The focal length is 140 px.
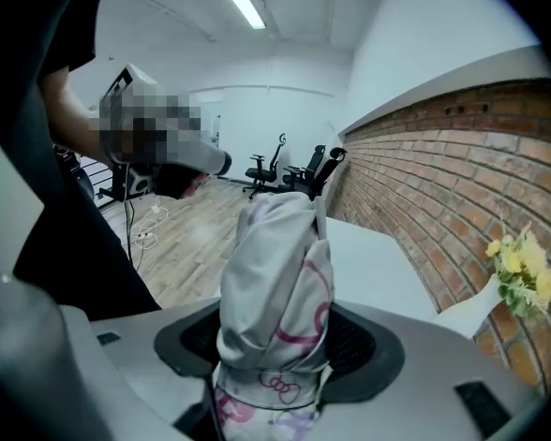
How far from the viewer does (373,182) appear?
2.913 ft

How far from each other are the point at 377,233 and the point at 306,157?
88.72 inches

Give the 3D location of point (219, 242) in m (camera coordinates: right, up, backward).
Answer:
(-0.550, -0.219, -1.330)

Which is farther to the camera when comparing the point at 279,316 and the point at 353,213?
the point at 353,213

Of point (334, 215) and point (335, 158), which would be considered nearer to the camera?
point (335, 158)

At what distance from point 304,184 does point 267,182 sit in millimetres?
854

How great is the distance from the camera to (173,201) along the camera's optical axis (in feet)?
5.912

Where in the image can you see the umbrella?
[274, 283]

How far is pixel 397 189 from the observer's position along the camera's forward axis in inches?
23.39

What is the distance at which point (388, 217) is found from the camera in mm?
634

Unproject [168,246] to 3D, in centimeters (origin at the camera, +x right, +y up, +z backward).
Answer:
(-102.0, -24.0, -114.7)

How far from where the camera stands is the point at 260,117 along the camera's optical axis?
2.293 m

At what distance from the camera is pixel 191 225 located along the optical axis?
1.469 metres

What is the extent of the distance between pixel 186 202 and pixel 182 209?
0.615 feet

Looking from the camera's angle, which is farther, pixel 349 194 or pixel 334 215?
pixel 334 215

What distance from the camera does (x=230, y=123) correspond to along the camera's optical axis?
2437mm

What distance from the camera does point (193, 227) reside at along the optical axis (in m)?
1.438

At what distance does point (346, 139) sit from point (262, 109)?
1.569m
